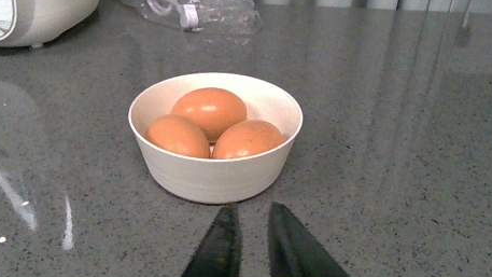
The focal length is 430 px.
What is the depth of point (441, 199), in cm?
29.1
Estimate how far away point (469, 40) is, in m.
0.569
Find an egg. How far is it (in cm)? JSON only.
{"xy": [248, 138], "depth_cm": 27.1}
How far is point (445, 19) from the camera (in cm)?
64.1
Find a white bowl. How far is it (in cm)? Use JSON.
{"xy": [210, 181], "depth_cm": 26.2}
